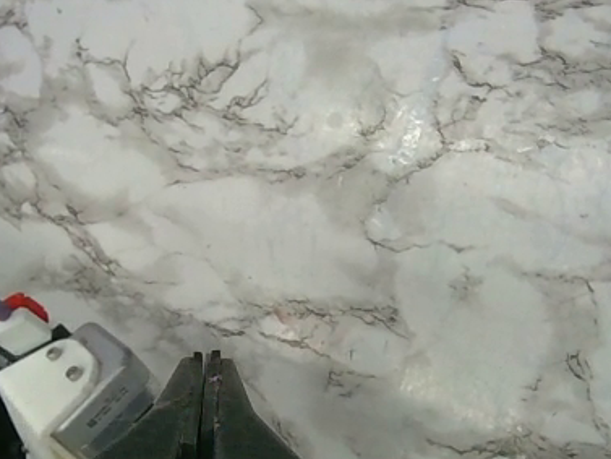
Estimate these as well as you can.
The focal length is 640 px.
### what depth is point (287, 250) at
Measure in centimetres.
approximately 36.8 centimeters

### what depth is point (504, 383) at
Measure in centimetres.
approximately 30.8 centimeters

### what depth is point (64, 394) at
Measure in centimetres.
approximately 22.3 centimeters

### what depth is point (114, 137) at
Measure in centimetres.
approximately 43.8 centimeters

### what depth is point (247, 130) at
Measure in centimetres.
approximately 38.6 centimeters

